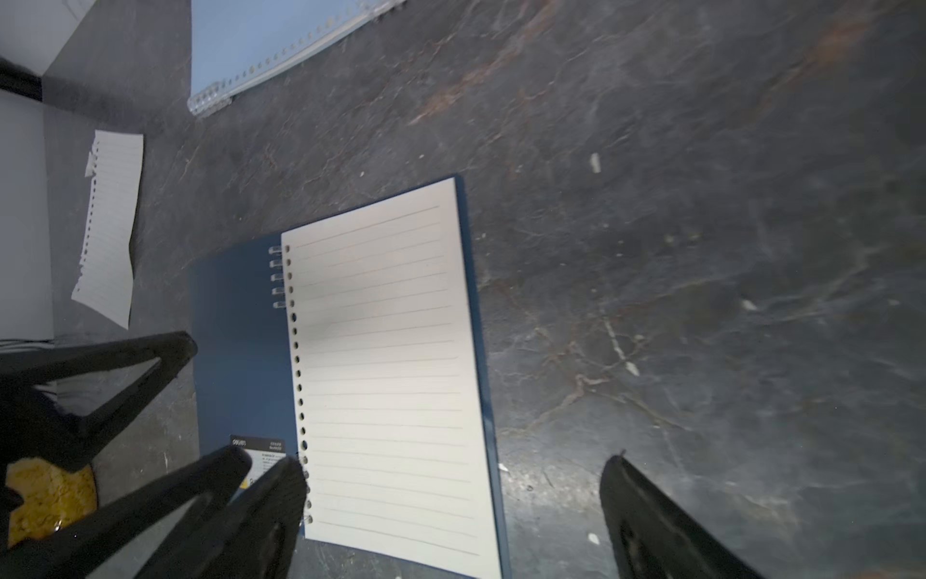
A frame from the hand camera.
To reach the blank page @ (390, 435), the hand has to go left.
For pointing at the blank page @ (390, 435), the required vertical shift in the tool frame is down.
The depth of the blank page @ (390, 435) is 0.20 m.
